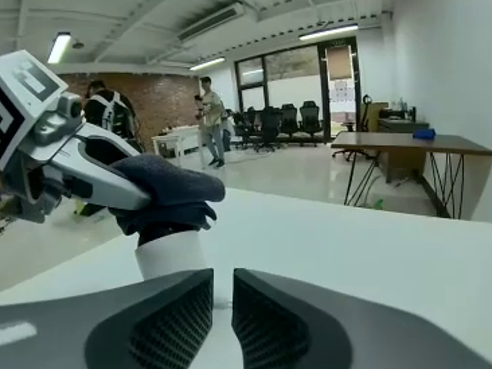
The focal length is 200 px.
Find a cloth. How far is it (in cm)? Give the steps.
Pixel: (180, 193)
Edge pixels: (164, 159), (169, 223)
Size in pixels = √((169 - 164)² + (223 - 159)²) = 64 px
True size ≈ 6.5 cm
Distance from the camera = focal length · true size / size in pixels = 200 · 6.5 / 64 = 20.3 cm
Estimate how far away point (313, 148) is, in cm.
436.9
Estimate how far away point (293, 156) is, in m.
3.925
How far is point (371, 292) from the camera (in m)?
0.190
